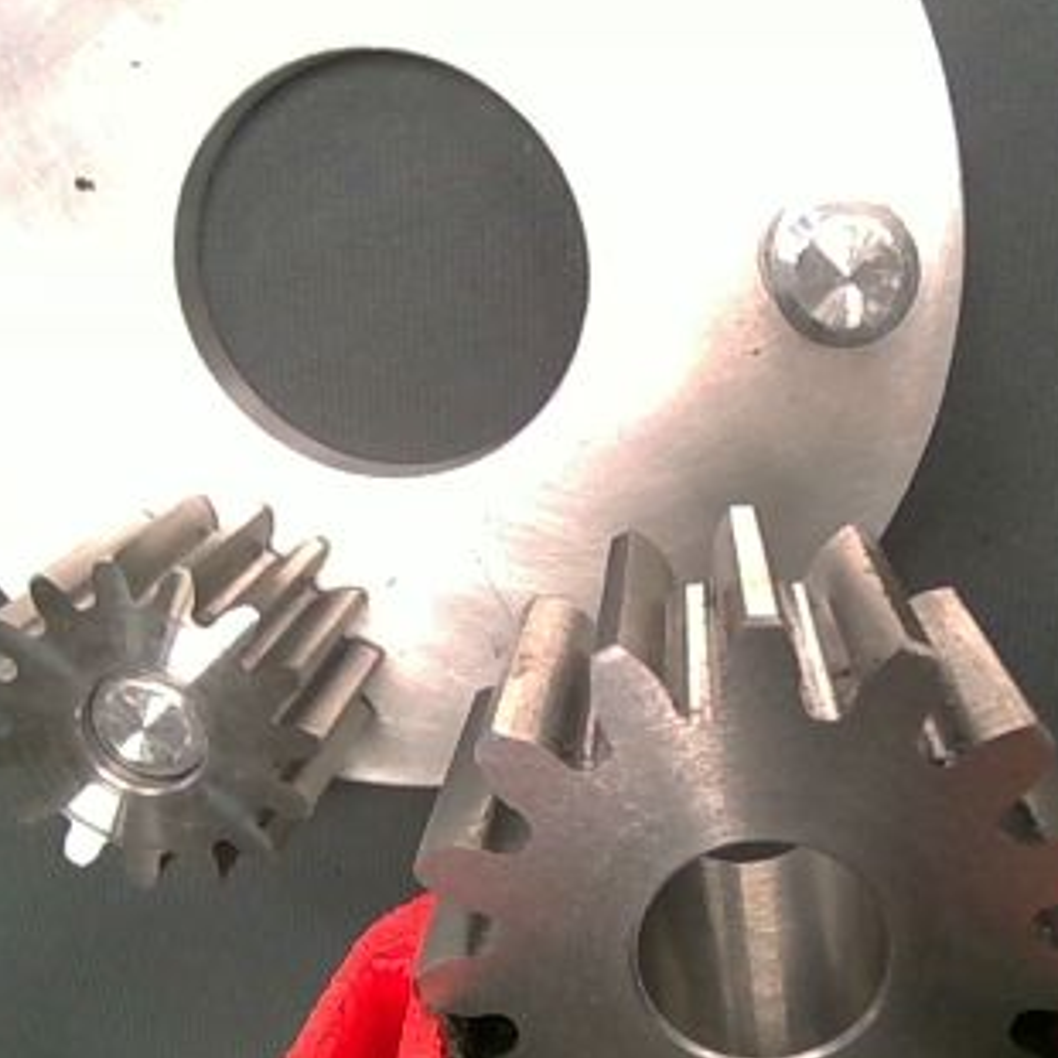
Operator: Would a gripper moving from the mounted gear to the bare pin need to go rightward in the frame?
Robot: yes
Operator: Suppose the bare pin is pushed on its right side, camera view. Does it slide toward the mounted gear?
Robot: yes
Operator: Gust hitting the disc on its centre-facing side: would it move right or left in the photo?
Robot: right
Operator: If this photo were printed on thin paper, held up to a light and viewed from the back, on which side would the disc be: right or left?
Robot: left
